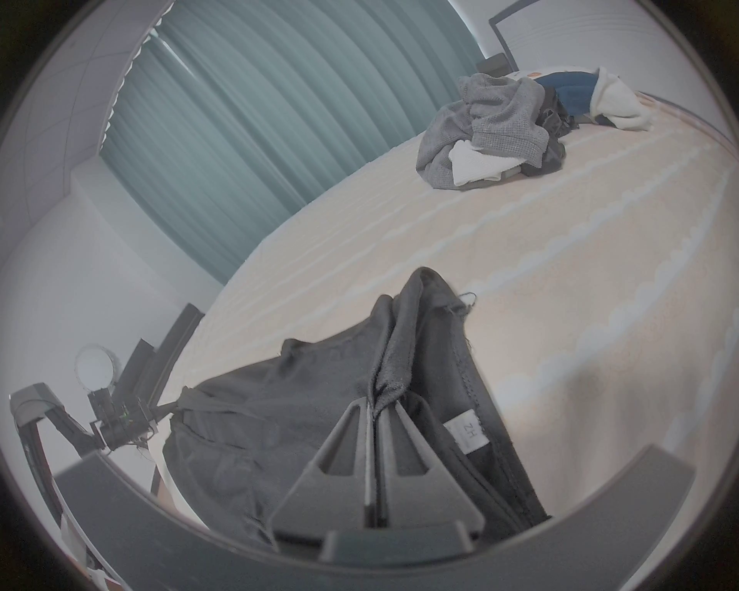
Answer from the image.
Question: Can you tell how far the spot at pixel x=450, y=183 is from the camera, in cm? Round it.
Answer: 25

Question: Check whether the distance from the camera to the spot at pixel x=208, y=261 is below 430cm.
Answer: Yes.

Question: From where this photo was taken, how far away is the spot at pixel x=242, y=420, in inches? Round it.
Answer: 7

